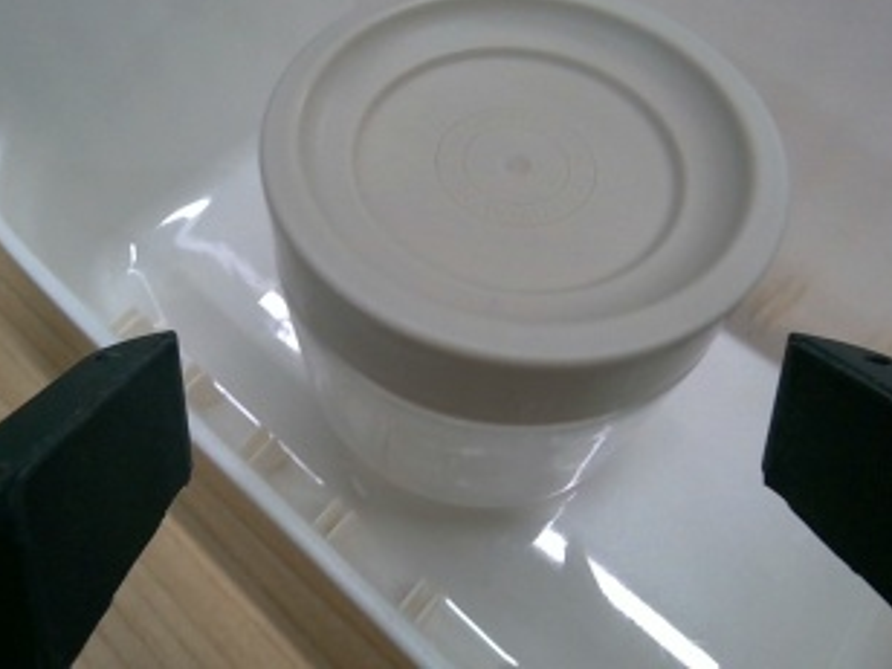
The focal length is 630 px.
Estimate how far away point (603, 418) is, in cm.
9.1
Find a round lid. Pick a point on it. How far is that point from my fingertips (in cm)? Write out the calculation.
Where the fingertips would meet: at (468, 357), depth ≈ 11.2 cm
Round lid: at (525, 169), depth ≈ 9.9 cm
Ahead = object depth - fingertip depth = 9.9 - 11.2 = -1.3 cm
Right of the fingertips ≈ 0.8 cm
Down from the fingertips ≈ -3.0 cm
Distance = √(ahead² + right² + down²) = √((-1.3)² + 0.8² + (-3.0)²) = 3.4 cm
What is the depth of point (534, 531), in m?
0.153
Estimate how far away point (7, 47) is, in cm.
13.7
